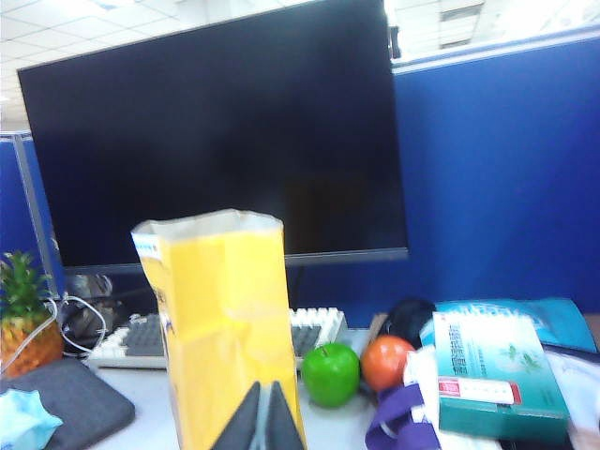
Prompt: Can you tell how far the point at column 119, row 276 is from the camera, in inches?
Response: 33.8

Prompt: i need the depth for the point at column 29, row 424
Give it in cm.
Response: 50.8

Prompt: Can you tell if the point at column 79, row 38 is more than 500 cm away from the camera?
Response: No

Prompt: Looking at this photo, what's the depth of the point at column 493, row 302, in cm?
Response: 65.0

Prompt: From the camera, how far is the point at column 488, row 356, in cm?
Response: 43.4

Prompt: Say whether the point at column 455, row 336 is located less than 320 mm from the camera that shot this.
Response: No

